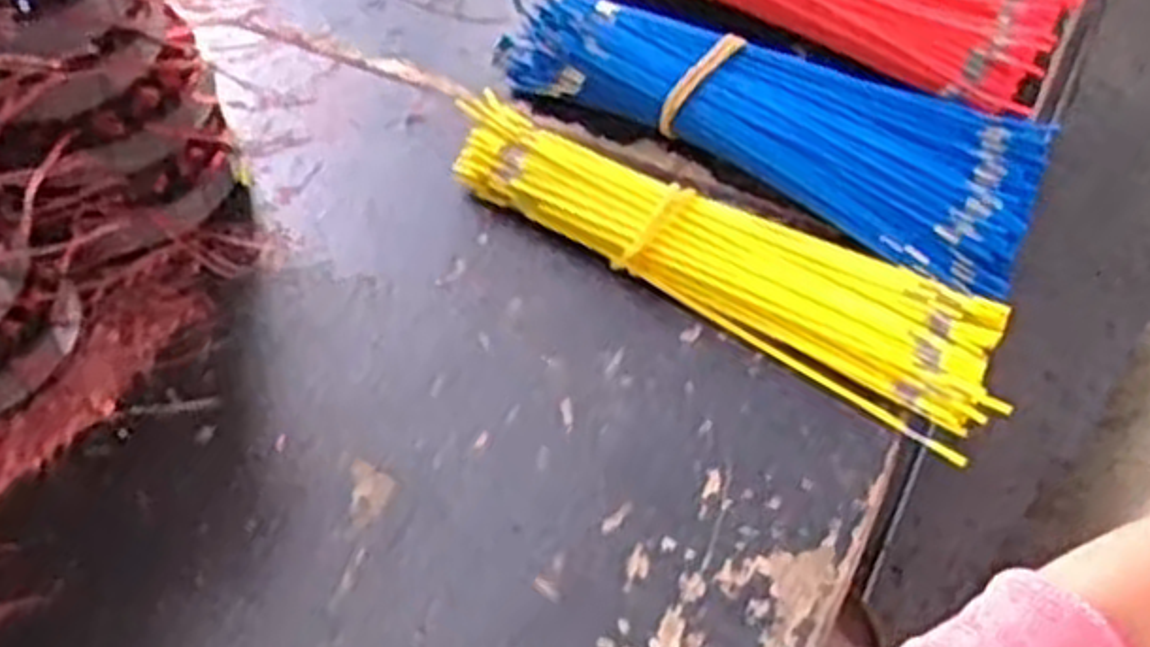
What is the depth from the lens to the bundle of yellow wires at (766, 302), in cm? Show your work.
Edges: (461, 100), (1005, 406)
True size across the view ≈ 25.4 cm
Apparent size = √((1005 - 461)² + (406 - 100)²) = 624 px
Focal length ≈ 1340 px
Depth = focal length × true size / apparent size = 1340 × 25.4 / 624 = 54.5 cm
